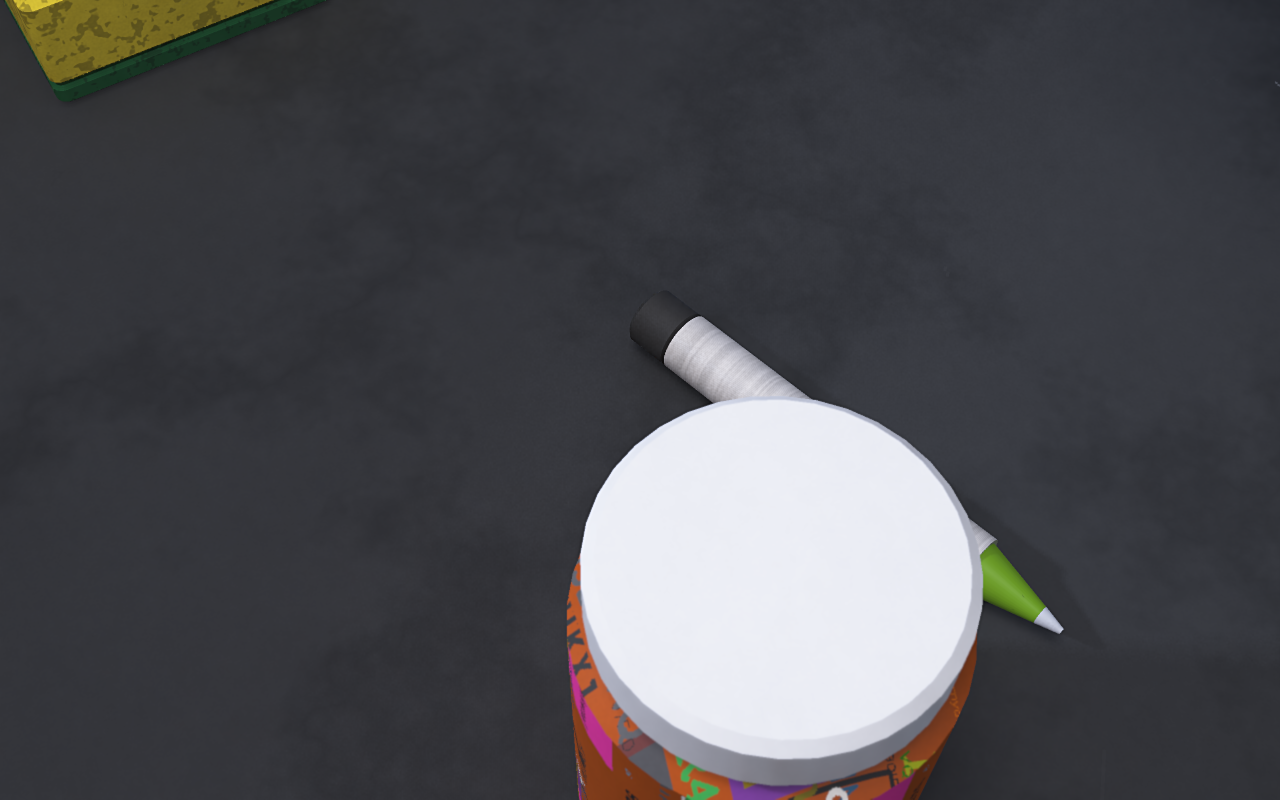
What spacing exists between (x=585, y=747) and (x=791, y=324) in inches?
5.73

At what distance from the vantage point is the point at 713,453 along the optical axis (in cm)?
23.8

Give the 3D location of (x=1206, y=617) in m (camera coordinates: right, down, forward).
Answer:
(0.121, 0.046, 0.335)

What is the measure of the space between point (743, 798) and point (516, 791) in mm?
96

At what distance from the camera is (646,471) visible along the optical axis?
0.24m

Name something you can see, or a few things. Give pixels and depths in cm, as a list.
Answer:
- jar (770, 611): 22.4 cm

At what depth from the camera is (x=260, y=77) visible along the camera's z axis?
416 millimetres

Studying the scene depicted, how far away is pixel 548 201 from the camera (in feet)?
1.29

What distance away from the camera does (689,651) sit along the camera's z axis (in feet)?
0.72

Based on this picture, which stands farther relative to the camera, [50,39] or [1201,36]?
[1201,36]

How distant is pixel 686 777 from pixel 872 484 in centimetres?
5.1

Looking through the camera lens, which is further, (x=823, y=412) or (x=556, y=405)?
(x=556, y=405)

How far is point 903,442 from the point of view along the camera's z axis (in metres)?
0.24

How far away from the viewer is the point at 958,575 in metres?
0.23

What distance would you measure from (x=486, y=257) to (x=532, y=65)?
2.57 inches

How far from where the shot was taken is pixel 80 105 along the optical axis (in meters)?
0.41

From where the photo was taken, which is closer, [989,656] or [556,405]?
[989,656]

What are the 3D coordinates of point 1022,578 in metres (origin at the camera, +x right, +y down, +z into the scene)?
(0.080, 0.037, 0.328)
